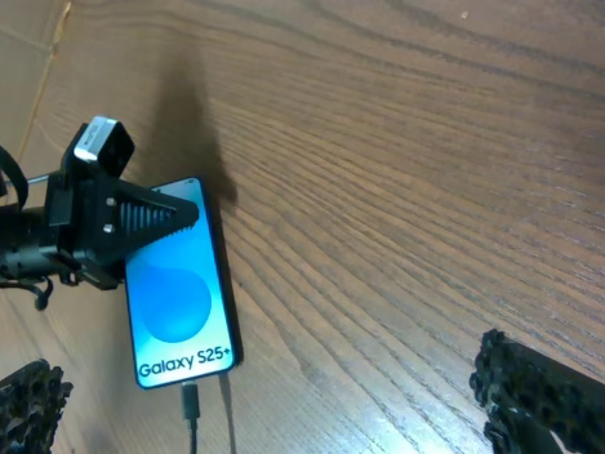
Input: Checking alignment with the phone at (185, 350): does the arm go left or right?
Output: Left.
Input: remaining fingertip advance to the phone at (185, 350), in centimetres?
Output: ~16.9 cm.
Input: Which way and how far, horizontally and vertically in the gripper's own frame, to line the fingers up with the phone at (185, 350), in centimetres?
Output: Left by 5.0 cm, then down by 13.5 cm.
